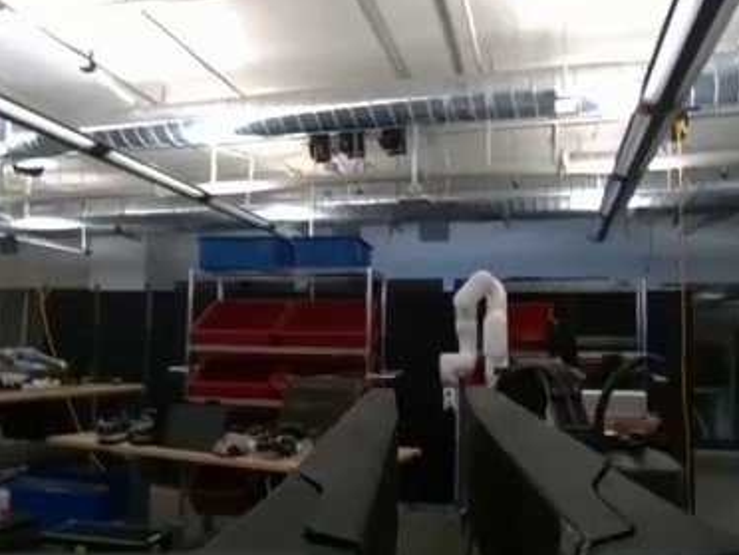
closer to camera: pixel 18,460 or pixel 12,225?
Pixel 18,460.
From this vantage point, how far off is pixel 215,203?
5.0 meters.
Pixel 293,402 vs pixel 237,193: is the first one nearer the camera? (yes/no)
Yes.
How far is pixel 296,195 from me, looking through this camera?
5.1 meters.
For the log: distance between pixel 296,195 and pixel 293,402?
2.1 meters.
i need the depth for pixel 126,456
3.0 meters.
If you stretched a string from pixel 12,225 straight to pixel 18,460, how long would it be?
2.8 meters.
